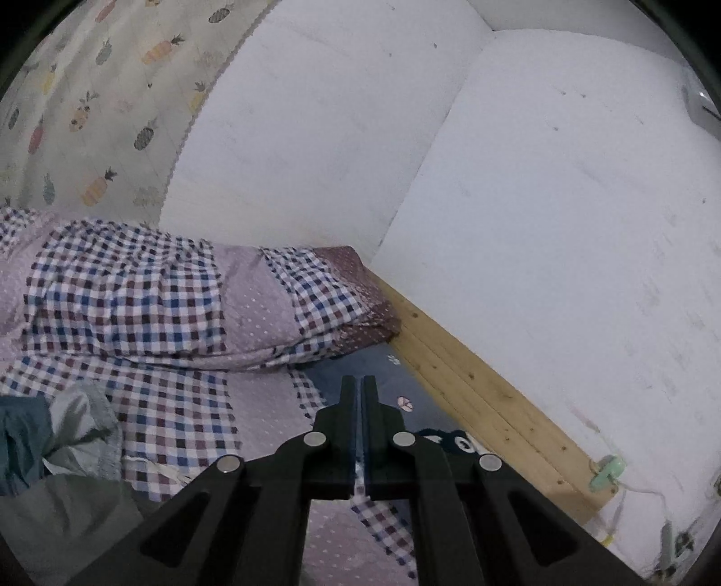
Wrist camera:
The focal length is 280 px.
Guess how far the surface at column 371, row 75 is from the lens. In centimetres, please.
~94.2cm
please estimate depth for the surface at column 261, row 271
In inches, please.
~35.7in
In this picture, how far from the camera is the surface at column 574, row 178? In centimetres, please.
~72.9cm
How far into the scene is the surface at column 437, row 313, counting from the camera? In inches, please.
~43.9in
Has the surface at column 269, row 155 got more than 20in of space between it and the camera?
yes
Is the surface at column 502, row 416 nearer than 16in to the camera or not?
no
